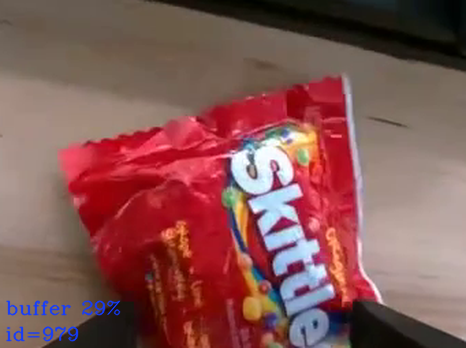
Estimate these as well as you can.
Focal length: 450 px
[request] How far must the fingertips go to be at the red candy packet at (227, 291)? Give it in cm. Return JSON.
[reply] {"answer_cm": 1.1}
